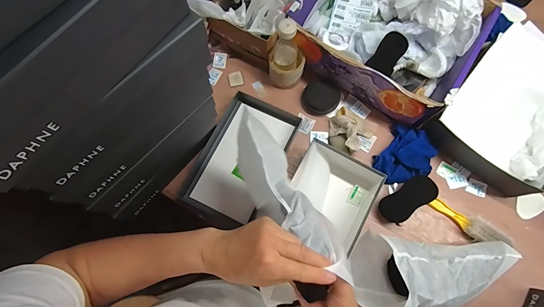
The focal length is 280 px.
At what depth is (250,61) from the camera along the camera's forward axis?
2.556 feet

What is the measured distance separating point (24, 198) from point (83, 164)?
1130 mm

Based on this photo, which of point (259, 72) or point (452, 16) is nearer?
point (452, 16)

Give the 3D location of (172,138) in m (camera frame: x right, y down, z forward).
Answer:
(-0.192, -0.029, 0.547)

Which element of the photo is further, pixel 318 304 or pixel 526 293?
pixel 526 293

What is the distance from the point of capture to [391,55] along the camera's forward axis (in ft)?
2.270

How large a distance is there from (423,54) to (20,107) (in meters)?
0.794

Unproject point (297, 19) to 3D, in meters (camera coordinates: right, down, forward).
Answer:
(0.062, -0.324, 0.694)

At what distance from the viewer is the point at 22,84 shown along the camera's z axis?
9.52 inches

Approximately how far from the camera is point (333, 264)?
325 mm

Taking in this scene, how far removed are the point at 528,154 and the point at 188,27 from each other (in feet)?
2.485

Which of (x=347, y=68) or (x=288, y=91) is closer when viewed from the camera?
(x=347, y=68)

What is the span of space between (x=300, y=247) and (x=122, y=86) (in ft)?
0.923

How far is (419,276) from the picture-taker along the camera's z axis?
0.480 meters

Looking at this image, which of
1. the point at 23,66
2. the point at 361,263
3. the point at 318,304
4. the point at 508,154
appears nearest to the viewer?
the point at 23,66

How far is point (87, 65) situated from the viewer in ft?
0.928

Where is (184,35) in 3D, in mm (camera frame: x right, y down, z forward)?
(-113, -152, 367)

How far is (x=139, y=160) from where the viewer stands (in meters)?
0.507

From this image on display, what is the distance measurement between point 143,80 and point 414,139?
0.597 metres

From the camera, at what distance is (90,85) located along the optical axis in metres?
0.304

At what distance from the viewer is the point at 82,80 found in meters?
0.289

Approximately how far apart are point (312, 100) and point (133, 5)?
519 mm

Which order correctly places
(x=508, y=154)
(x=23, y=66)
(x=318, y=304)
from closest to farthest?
(x=23, y=66) < (x=318, y=304) < (x=508, y=154)
